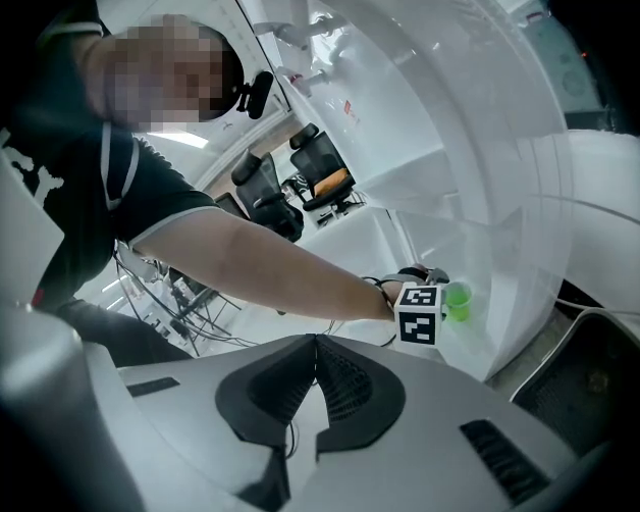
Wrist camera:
* **closest to lens, point column 422, row 241 or point column 360, row 174:** point column 360, row 174
* **point column 402, row 324 vs point column 226, row 173 nearer:** point column 402, row 324
* **depth to point column 281, row 117:** 255 cm
* **farther from viewpoint point column 276, row 117 vs point column 347, row 116:** point column 276, row 117
